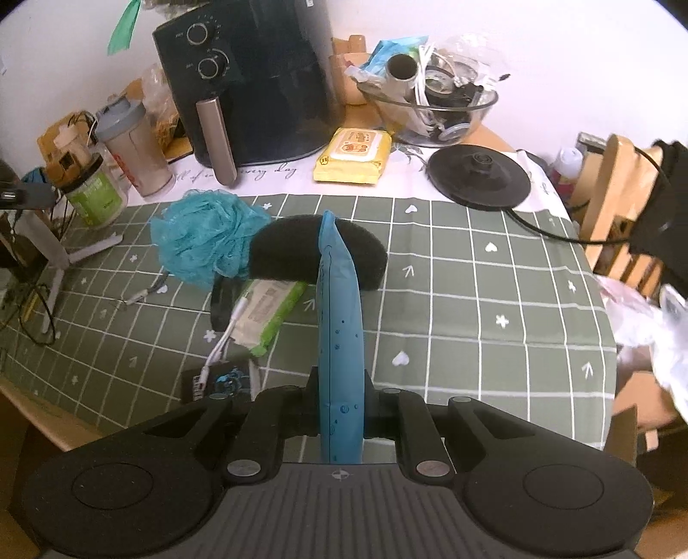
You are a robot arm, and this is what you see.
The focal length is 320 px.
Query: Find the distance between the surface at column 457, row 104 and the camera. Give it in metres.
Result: Approximately 0.364 m
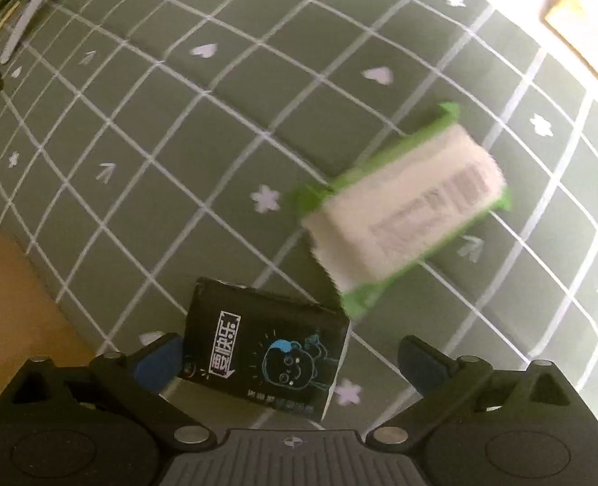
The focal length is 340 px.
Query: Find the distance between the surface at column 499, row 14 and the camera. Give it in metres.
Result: Approximately 0.170 m
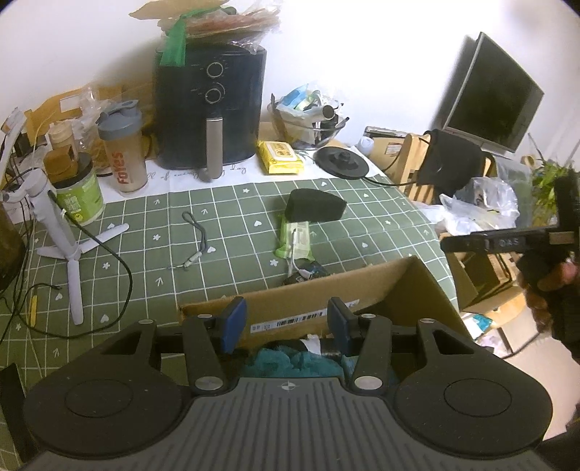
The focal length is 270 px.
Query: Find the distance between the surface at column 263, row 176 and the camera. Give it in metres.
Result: Approximately 0.618 m
